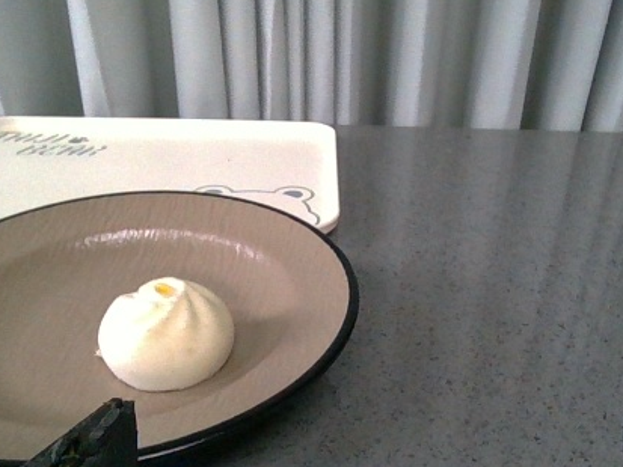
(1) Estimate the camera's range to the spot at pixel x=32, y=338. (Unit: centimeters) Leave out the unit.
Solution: 29.4
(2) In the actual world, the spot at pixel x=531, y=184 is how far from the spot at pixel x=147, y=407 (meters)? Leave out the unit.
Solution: 0.427
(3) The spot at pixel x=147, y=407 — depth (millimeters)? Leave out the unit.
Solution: 246
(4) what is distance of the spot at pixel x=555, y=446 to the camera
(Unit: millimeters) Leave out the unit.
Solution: 257
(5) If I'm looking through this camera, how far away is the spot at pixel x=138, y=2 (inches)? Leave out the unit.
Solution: 27.1
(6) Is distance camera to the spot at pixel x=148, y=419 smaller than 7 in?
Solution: no
